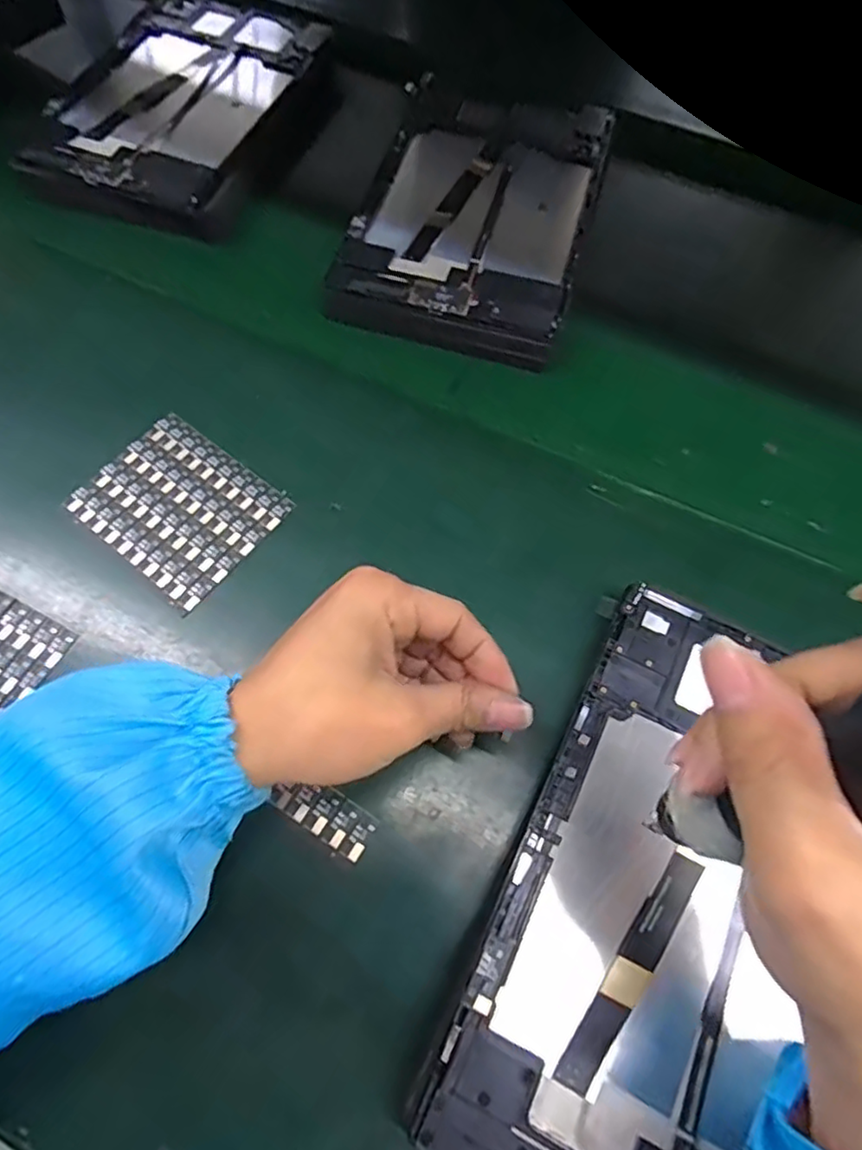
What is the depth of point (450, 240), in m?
0.413
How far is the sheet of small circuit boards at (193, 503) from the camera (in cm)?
34.2
